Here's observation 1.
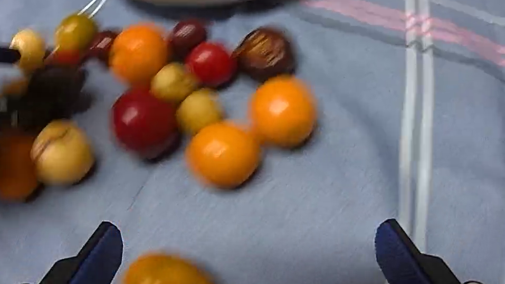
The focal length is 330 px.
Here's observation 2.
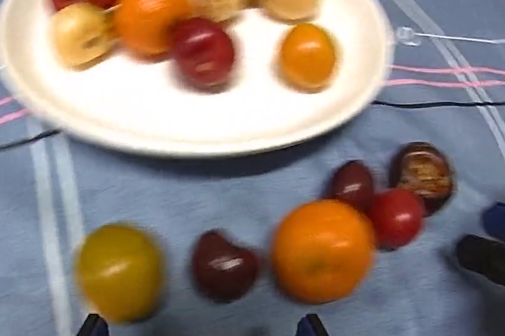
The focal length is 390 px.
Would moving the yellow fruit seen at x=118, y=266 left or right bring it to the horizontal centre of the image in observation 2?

Right.

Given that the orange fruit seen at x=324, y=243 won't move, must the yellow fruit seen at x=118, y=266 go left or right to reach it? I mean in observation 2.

Right.

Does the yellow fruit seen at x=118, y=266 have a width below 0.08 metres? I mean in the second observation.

Yep.

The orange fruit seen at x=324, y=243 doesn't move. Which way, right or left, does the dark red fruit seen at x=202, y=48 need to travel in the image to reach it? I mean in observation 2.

Right.

